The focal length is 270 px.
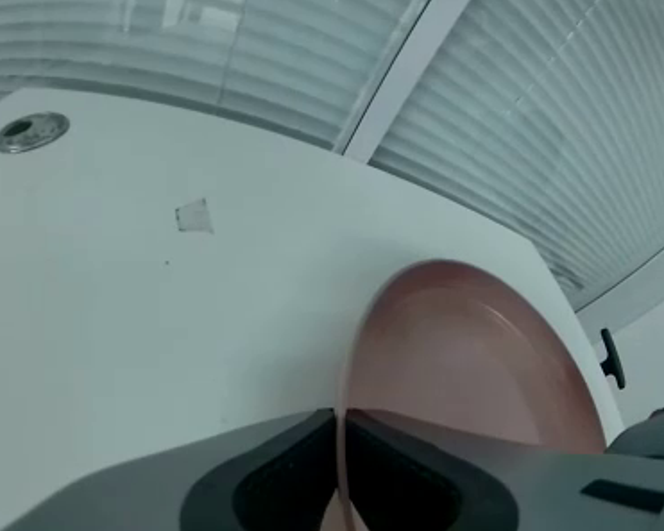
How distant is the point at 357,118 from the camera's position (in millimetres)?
283

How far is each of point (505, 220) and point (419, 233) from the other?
28.6 centimetres

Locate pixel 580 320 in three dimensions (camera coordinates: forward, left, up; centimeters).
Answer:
(84.2, -99.9, -21.0)

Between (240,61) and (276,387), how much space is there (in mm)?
296

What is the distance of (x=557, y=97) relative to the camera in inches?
10.33

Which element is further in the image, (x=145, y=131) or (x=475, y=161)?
(x=475, y=161)

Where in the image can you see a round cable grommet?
[29,131]

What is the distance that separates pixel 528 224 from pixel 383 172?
0.34 m

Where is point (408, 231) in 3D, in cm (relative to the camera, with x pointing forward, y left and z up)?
(25.3, -7.4, 3.3)

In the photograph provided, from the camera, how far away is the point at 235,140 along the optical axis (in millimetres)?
227

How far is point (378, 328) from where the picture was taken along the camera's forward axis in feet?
0.49

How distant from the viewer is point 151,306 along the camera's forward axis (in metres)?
0.11

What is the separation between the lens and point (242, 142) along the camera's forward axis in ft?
0.75

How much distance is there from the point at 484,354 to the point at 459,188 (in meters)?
0.27

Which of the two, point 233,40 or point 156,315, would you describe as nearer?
point 156,315

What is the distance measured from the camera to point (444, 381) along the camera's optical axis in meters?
0.16

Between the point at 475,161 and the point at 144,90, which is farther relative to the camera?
the point at 475,161

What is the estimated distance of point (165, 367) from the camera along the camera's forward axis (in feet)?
0.33
